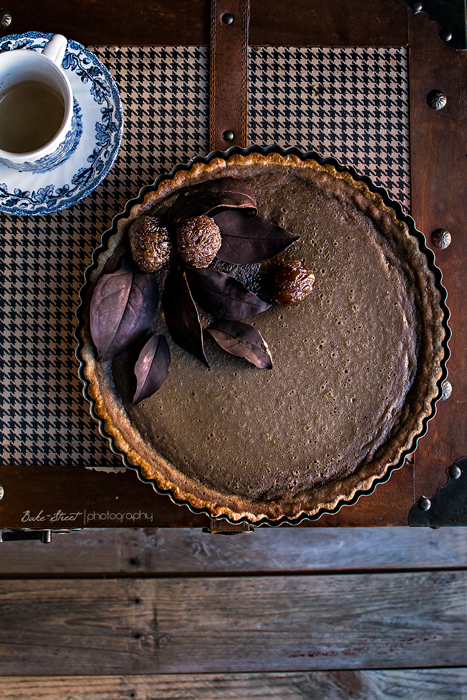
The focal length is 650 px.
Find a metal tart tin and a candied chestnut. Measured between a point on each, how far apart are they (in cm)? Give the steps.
Metal tart tin: at (321, 162), depth ≈ 48.7 cm
Candied chestnut: at (150, 244), depth ≈ 44.7 cm
Gap across the image ≈ 14.1 cm
Depth gap = 48.7 - 44.7 = 4.0 cm
Total distance = √(gap across the image² + depth gap²) = √(14.1² + 4.0²) = 14.7 cm
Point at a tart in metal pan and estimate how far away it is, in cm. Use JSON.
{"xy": [312, 345], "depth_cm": 48.5}
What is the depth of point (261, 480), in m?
0.485
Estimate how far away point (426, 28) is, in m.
0.536
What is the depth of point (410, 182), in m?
0.534
